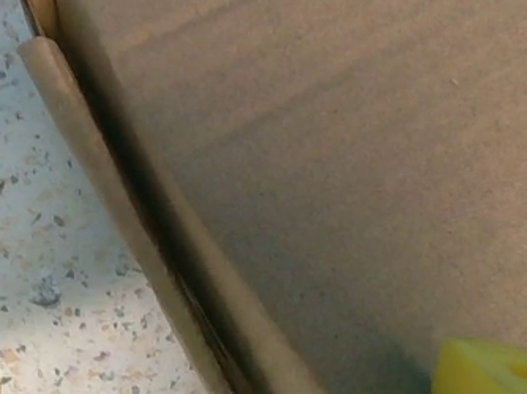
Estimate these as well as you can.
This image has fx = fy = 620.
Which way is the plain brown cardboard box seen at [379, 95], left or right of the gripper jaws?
right
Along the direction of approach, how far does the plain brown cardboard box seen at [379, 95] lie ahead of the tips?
49 mm
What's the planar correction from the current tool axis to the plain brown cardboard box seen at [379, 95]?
right 33 mm, then up 25 mm
